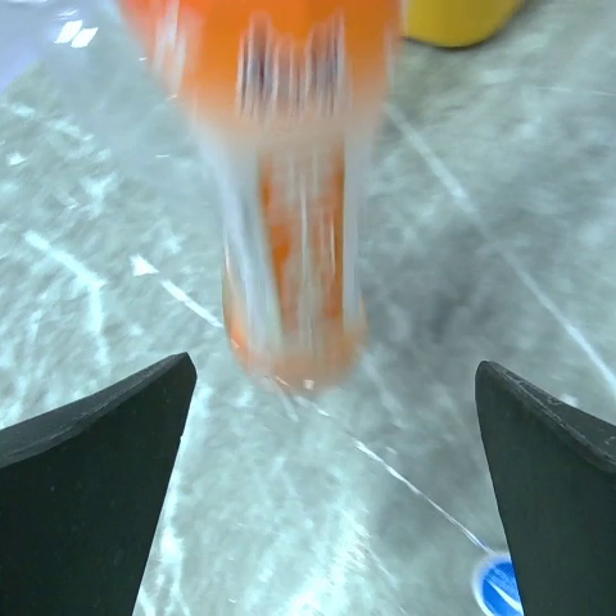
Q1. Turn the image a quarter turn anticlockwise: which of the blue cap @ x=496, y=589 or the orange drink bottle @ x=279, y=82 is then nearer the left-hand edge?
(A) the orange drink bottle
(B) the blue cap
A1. (A) the orange drink bottle

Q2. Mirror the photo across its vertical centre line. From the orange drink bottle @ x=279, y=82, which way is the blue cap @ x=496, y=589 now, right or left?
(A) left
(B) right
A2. (A) left

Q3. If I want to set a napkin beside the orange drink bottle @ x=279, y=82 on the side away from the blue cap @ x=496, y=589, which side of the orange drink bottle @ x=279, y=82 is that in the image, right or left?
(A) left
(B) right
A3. (A) left

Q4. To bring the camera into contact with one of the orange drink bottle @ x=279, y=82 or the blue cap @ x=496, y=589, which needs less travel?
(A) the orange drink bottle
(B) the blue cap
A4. (A) the orange drink bottle

